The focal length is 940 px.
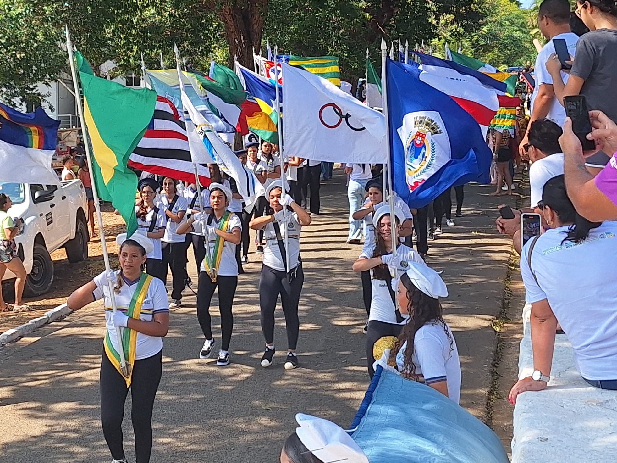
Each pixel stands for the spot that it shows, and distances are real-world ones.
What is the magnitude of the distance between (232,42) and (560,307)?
18.3 m

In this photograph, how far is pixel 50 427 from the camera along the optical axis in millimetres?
8049

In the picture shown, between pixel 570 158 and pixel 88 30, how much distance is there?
56.9 feet

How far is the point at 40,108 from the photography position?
11054 mm

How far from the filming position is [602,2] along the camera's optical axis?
18.5 feet

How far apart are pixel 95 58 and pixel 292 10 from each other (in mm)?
5692

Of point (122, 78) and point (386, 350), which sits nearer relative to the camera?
point (386, 350)

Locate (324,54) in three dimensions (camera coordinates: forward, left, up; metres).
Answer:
(28.09, -0.47, 5.29)

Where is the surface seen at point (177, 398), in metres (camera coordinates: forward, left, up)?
(8.75, 1.22, -1.54)

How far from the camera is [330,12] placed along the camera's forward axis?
25.5m

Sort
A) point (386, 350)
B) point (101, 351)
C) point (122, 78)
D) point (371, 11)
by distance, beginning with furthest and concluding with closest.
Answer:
point (122, 78)
point (371, 11)
point (101, 351)
point (386, 350)

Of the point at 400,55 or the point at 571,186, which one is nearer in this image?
the point at 571,186

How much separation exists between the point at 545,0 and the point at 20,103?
24440 millimetres

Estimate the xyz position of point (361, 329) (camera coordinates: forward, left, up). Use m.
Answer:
(11.08, -0.62, -1.14)

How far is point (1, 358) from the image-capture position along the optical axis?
1031 centimetres

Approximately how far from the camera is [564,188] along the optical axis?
3.89 meters

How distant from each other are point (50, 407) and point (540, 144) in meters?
5.22

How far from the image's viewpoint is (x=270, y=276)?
956 centimetres

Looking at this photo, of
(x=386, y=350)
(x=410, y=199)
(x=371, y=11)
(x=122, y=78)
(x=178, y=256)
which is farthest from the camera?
(x=122, y=78)

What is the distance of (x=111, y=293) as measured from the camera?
665cm

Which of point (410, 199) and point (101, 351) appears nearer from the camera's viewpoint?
point (410, 199)

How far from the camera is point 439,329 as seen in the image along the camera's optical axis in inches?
234

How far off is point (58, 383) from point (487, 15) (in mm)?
40705
